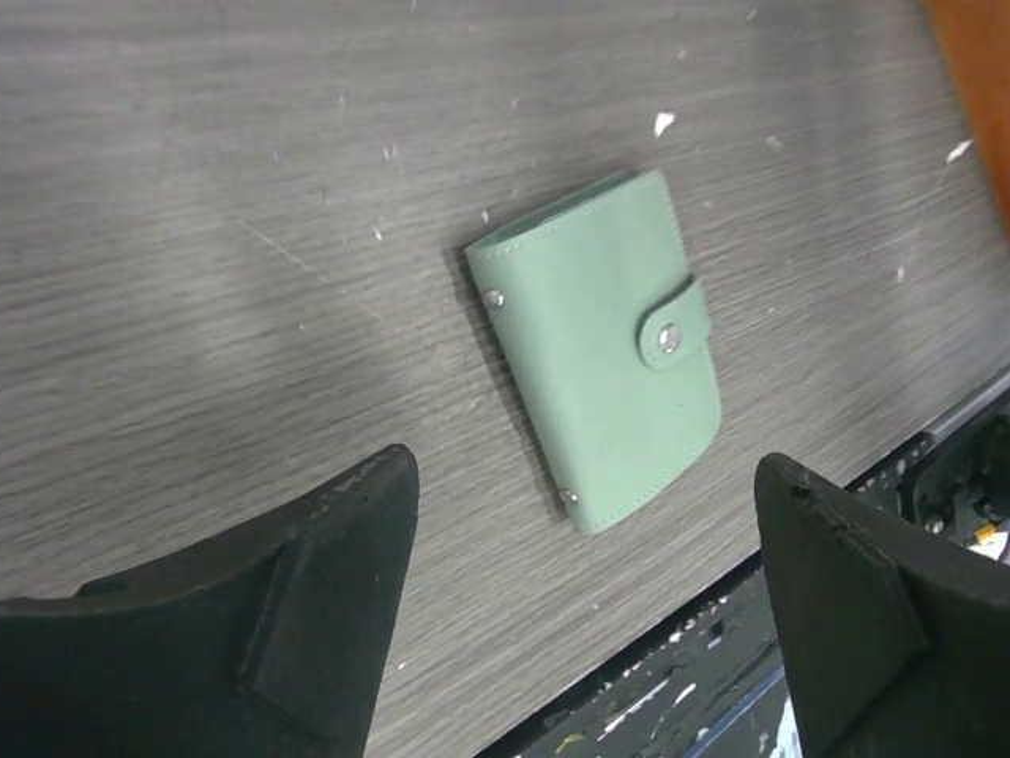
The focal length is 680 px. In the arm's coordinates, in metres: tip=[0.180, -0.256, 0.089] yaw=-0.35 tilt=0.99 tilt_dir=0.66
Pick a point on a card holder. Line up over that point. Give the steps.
Card holder: at (595, 349)
Spot straight below the gripper: (430, 425)
Gap right in the picture ≈ 0.047 m
Gap up in the picture ≈ 0.023 m
Picture right, in the arm's axes = (cos(yaw), sin(yaw)) = (cos(-0.35), sin(-0.35)) = (0.939, -0.343)
Picture up, in the arm's axes = (-sin(yaw), cos(yaw)) = (0.343, 0.939)
Move = gap right * picture right + gap up * picture up = 0.047 * (0.939, -0.343) + 0.023 * (0.343, 0.939) = (0.052, 0.005) m
Target = tip + move = (0.180, -0.256) + (0.052, 0.005) = (0.232, -0.251) m
Length of the move = sqrt(0.052^2 + 0.005^2) = 0.052 m
Lined up to begin with (within 0.02 m)? 0.052 >= 0.02, so no
